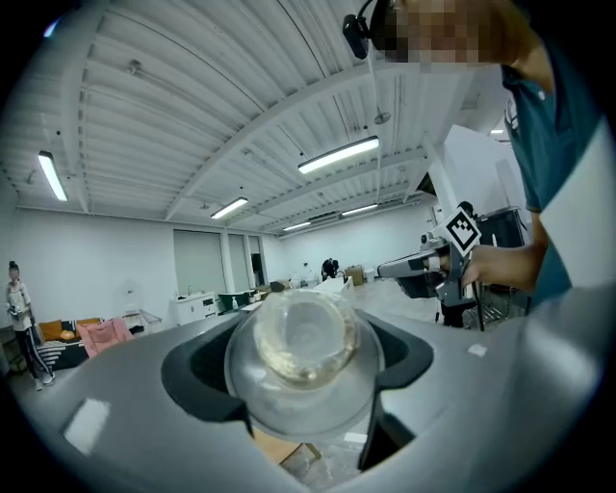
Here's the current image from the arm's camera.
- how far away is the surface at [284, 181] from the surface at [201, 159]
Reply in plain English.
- Around 5 ft.
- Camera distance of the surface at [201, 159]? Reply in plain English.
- Around 5 ft.
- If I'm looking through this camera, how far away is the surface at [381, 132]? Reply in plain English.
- The depth is 6 ft.
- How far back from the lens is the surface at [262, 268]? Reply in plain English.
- Approximately 18 ft.
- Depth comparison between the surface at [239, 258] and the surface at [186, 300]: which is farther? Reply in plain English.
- My answer is the surface at [239, 258].
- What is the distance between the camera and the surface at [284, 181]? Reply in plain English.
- Somewhere near 9 ft.
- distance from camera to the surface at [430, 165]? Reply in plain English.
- About 8 ft from the camera.
